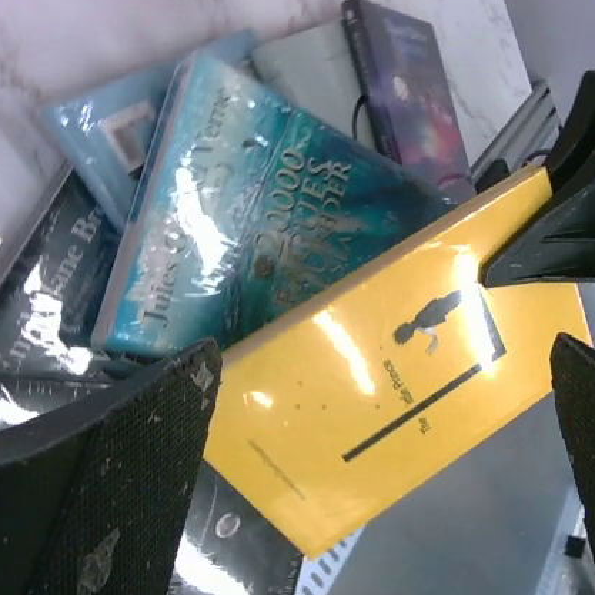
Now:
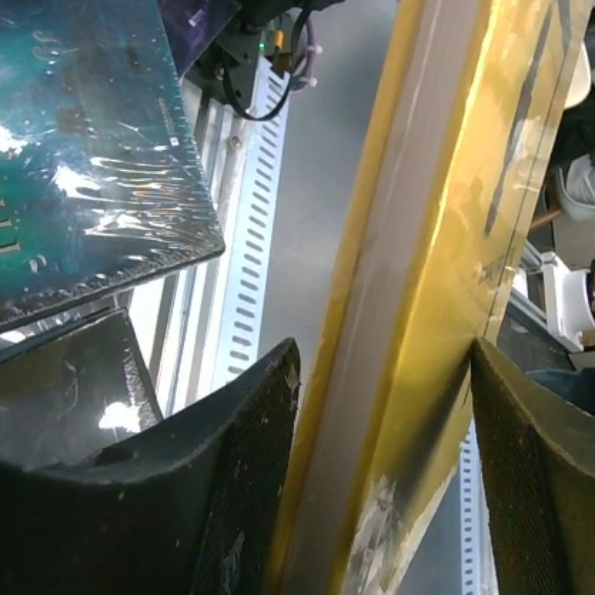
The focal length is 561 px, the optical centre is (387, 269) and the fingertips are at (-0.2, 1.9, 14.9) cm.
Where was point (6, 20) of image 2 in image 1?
[379, 200]
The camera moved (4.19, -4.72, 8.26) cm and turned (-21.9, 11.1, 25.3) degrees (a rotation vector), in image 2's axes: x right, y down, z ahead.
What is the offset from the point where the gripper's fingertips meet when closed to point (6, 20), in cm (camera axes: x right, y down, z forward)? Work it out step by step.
In image 1: (379, 200)
Lens distortion: small
Corrected for the turn = (379, 200) rotated by (21.9, -11.1, -25.3) degrees = (177, -1)
Shift in x = 177 - 6 = 171 px
Pixels from centre = 177 - 387 = -210 px
Depth = (focal length × move right - pixels from centre × move ahead) / shift = (561 × 4.19 - (-210) × 8.26) / 171 = (2350.59 - (-1734.6)) / 171 = 4085.19 / 171 = 23.9 cm
Right of the camera ≈ -16.5 cm
Down from the camera ≈ -10.8 cm
From the fingertips = (right, down, depth) - fingertips = (-16.5, -10.8, 23.9) - (-0.2, 1.9, 14.9) = (-16.3, -12.7, 9.0) cm
Between the fingers? no
